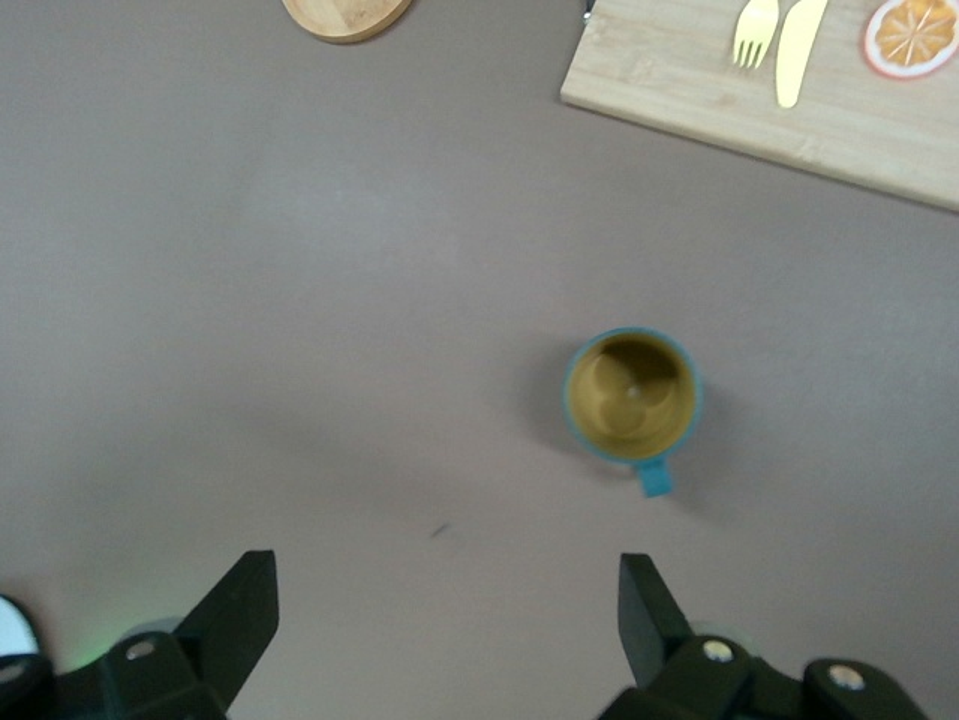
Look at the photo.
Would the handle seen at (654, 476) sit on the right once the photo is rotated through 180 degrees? no
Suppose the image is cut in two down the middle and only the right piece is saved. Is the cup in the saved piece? yes
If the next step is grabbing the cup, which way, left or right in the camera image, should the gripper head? right
